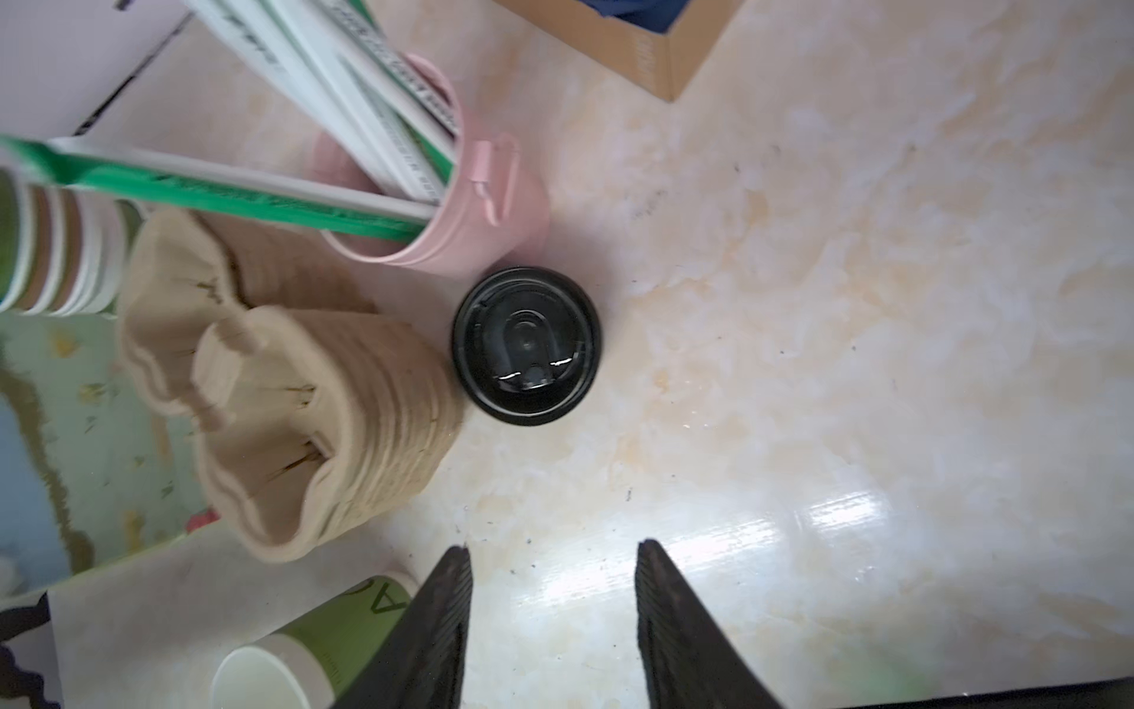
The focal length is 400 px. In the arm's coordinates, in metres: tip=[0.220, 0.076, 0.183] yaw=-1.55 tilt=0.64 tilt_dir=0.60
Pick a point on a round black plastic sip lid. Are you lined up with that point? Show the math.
Round black plastic sip lid: at (525, 326)
Where the gripper would land if it went straight down: (648, 434)
Gap right in the image ≈ -0.072 m
Gap up in the image ≈ 0.067 m
Image right, in the arm's axes = (cos(yaw), sin(yaw)) = (cos(-1.55), sin(-1.55)) = (0.021, -1.000)
Image up, in the arm's axes = (-sin(yaw), cos(yaw)) = (1.000, 0.021)
Move = gap right × image right + gap up × image up = -0.072 × (0.021, -1.000) + 0.067 × (1.000, 0.021) = (0.065, 0.073) m
Target = tip + move = (0.220, 0.076) + (0.065, 0.073) = (0.285, 0.149) m
Distance to move = √(0.065² + 0.073²) = 0.098 m
Lined up (within 0.02 m)? 0.098 ≥ 0.02, so no
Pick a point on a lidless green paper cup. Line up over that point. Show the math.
Lidless green paper cup: at (301, 666)
Where the gripper would land if it went straight down: (648, 434)
Gap right in the image ≈ -0.173 m
Gap up in the image ≈ -0.110 m
Image right, in the arm's axes = (cos(yaw), sin(yaw)) = (cos(-1.55), sin(-1.55)) = (0.021, -1.000)
Image up, in the arm's axes = (-sin(yaw), cos(yaw)) = (1.000, 0.021)
Move = gap right × image right + gap up × image up = -0.173 × (0.021, -1.000) + (-0.110) × (1.000, 0.021) = (-0.114, 0.171) m
Target = tip + move = (0.220, 0.076) + (-0.114, 0.171) = (0.106, 0.247) m
Distance to move = √((-0.114)² + 0.171²) = 0.206 m
Already lined up (within 0.02 m)? 0.206 ≥ 0.02, so no
